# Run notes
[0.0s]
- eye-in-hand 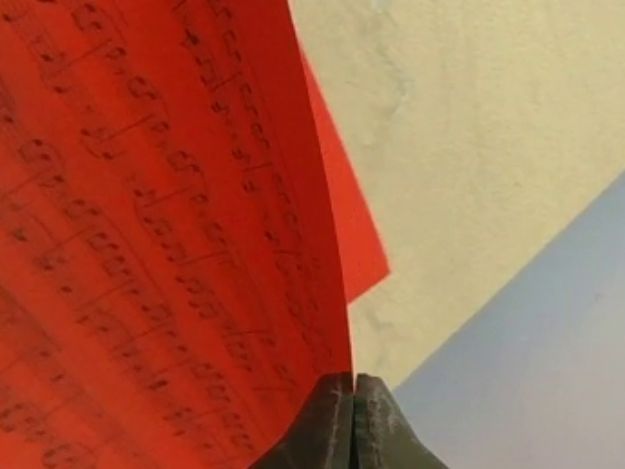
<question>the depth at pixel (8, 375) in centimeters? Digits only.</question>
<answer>23.1</answer>
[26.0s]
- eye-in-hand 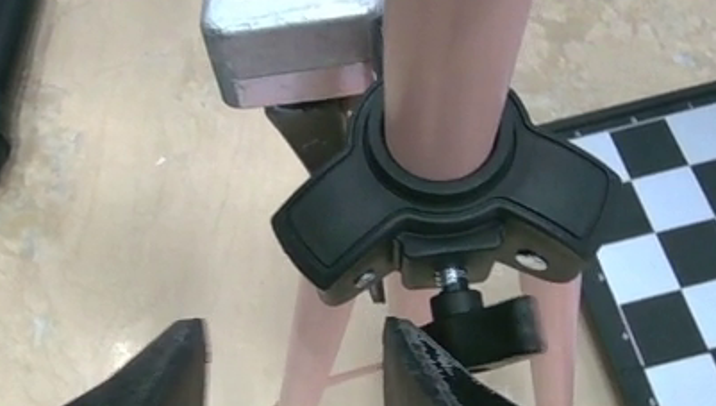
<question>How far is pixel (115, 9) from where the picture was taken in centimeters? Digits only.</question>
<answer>58.5</answer>
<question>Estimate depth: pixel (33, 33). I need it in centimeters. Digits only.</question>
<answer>57.8</answer>
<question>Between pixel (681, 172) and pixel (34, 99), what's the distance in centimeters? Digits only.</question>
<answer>43.6</answer>
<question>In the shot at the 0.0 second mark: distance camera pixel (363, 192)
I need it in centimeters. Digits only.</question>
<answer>29.1</answer>
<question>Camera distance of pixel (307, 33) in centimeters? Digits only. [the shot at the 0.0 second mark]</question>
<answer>26.3</answer>
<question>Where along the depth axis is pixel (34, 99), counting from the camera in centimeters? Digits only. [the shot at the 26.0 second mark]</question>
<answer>55.2</answer>
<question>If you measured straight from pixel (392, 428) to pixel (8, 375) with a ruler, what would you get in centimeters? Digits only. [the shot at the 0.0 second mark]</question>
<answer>15.9</answer>
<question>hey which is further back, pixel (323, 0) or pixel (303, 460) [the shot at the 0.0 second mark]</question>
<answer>pixel (323, 0)</answer>
